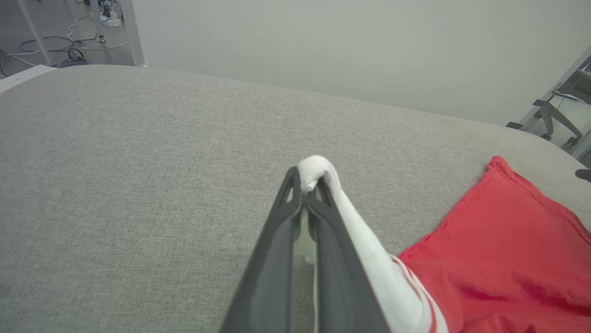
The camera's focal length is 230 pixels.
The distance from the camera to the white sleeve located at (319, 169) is 91 millimetres.
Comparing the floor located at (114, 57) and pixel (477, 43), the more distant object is the floor located at (114, 57).
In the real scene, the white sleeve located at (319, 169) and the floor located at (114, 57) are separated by 1493 millimetres, point to point.
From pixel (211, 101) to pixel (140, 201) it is 170 millimetres.
